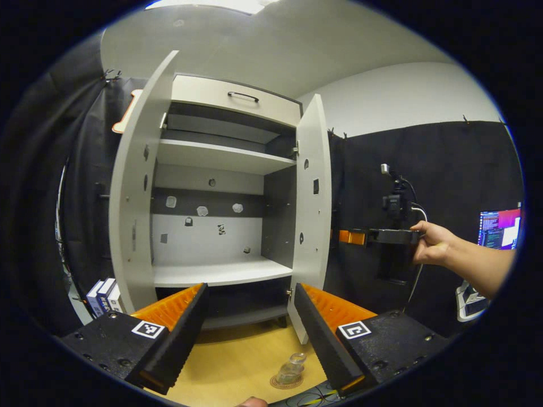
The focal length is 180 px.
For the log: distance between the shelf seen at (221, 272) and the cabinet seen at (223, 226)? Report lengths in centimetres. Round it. 24
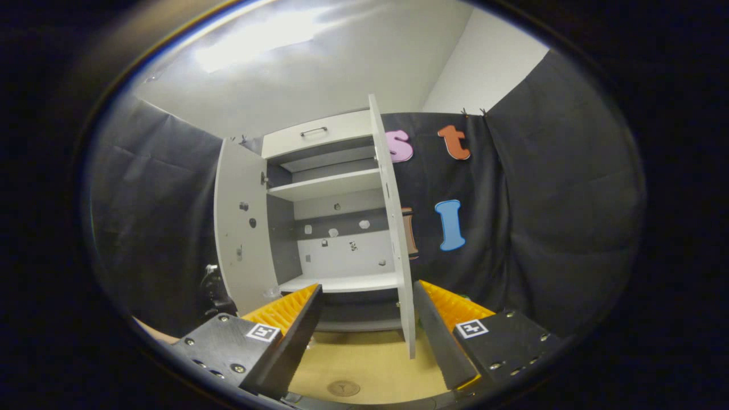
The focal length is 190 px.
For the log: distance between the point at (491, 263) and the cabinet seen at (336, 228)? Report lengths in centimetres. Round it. 95
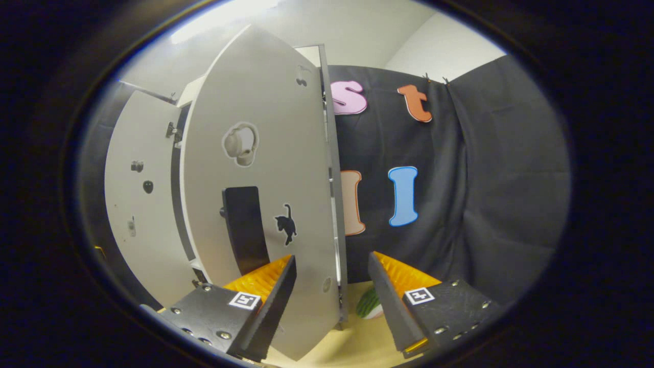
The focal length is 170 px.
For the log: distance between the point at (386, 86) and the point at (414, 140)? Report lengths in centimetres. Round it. 38
